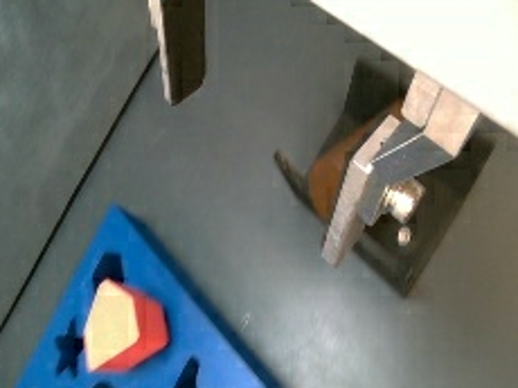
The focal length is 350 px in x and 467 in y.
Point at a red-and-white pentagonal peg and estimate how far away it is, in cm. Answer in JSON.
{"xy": [124, 325], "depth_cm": 27.8}
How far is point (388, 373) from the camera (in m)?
0.28
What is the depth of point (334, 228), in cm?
12.5
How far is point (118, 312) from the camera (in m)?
0.28
